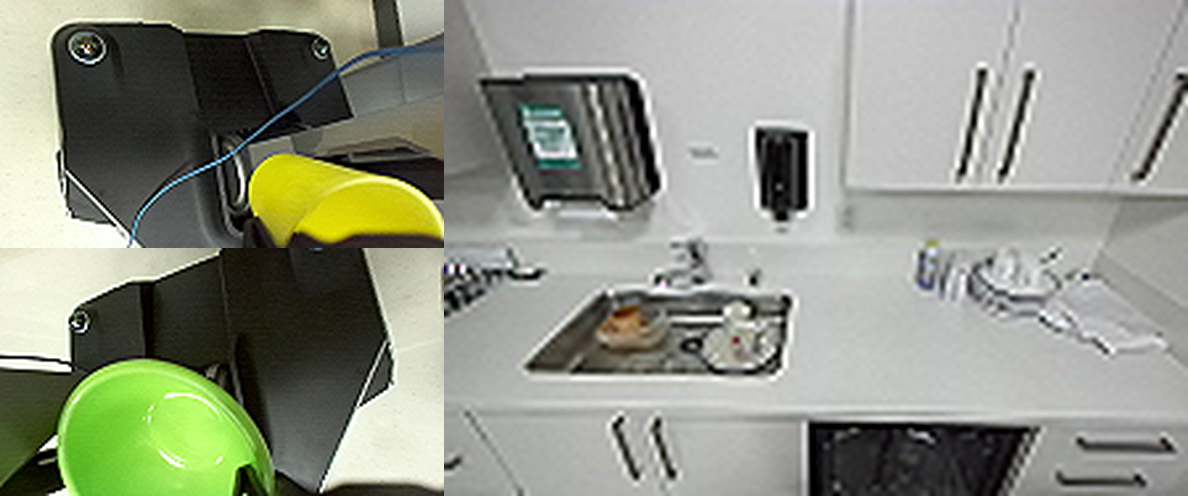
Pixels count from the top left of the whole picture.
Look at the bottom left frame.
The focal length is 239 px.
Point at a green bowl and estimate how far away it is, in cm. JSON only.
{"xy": [159, 436], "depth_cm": 17.8}
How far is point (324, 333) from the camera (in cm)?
37.3
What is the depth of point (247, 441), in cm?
14.2
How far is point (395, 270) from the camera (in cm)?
58.8
